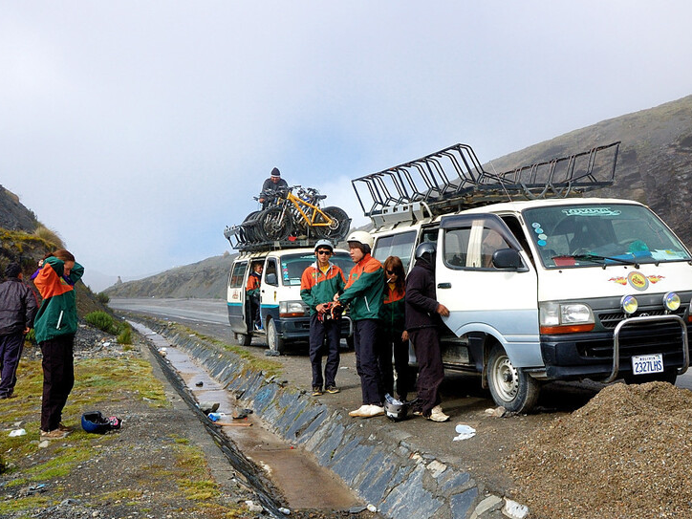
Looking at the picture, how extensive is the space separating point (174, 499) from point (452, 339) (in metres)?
3.77

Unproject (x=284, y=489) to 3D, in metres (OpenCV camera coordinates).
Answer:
(-0.66, 2.48, 7.43)

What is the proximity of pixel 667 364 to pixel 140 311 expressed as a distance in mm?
47177

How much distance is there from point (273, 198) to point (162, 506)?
12.2 meters

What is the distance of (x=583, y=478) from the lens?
15.7 ft

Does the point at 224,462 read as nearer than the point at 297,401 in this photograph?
Yes

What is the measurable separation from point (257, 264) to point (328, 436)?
8928mm

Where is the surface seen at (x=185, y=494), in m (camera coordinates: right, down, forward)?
(-1.26, 1.85, 5.46)

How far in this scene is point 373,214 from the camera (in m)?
10.5

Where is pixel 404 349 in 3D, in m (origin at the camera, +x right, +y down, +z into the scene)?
(0.72, 1.09, 8.38)

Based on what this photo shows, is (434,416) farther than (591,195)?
No

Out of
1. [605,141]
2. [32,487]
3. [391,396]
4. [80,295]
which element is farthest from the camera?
[605,141]

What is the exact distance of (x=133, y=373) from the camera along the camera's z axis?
13374 millimetres

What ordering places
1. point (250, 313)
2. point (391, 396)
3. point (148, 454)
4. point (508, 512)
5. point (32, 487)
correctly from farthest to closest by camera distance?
point (250, 313) → point (391, 396) → point (148, 454) → point (32, 487) → point (508, 512)

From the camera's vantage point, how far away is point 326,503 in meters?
6.85

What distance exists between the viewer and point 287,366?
44.1 ft

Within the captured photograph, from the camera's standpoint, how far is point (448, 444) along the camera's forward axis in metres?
6.45

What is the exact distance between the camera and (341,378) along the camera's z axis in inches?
458

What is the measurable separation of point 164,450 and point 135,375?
6.49 m

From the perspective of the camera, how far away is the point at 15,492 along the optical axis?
5.66 meters

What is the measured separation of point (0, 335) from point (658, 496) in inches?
387

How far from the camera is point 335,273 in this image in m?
9.42

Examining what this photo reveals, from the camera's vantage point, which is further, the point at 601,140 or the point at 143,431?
the point at 601,140
